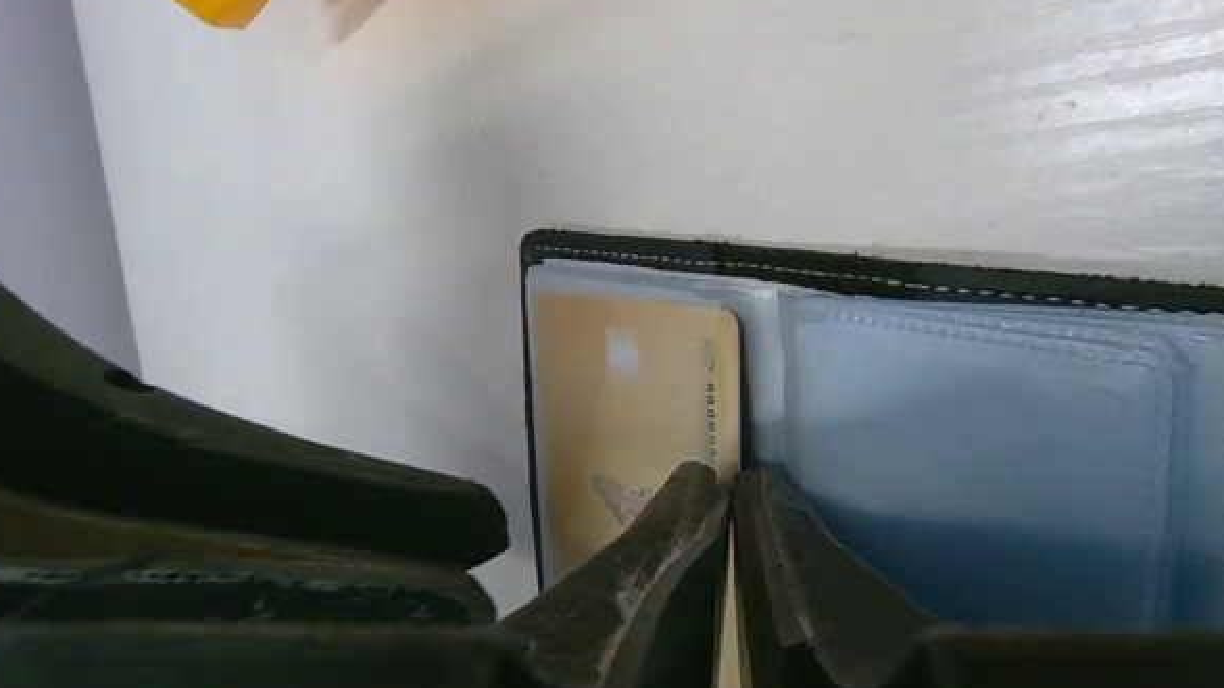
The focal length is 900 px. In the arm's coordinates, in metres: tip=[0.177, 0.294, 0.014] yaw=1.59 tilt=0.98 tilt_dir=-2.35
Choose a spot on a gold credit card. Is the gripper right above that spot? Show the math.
Gold credit card: at (634, 357)
Going straight down, the gripper lands at: (732, 490)
Gap right in the image ≈ -0.030 m
Gap up in the image ≈ 0.017 m
Image right, in the arm's axes = (cos(yaw), sin(yaw)) = (cos(1.59), sin(1.59)) = (-0.019, 1.000)
Image up, in the arm's axes = (-sin(yaw), cos(yaw)) = (-1.000, -0.019)
Move = gap right * image right + gap up * image up = -0.030 * (-0.019, 1.000) + 0.017 * (-1.000, -0.019) = (-0.016, -0.030) m
Goal = tip + move = (0.177, 0.294) + (-0.016, -0.030) = (0.161, 0.264) m
Distance to move = sqrt((-0.016)^2 + (-0.030)^2) = 0.034 m
Lined up (within 0.02 m)? 0.034 >= 0.02, so no
